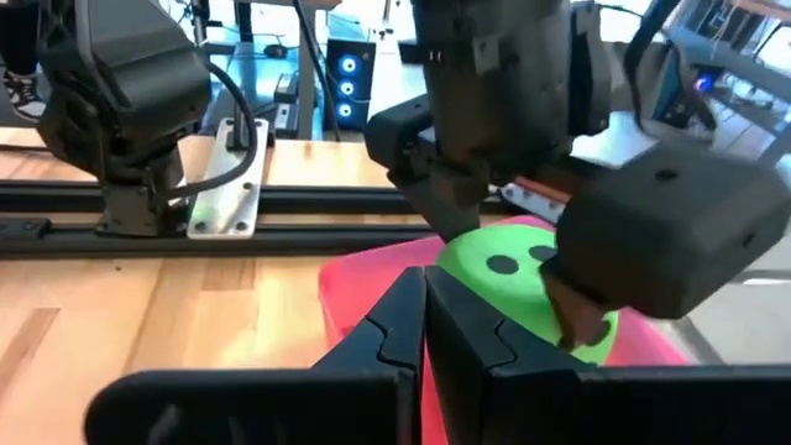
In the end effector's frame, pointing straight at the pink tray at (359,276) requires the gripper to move down.
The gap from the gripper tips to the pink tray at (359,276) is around 15.6 cm.
